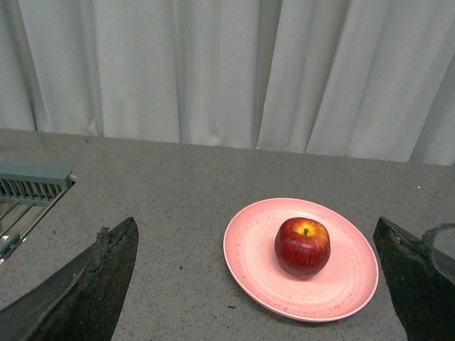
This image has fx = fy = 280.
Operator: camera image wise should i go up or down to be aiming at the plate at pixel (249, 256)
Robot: Down
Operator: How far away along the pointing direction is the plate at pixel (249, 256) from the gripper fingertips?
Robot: 23.6 cm
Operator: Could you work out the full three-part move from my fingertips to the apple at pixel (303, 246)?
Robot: 9.0 cm right, 20.1 cm down, 19.6 cm forward
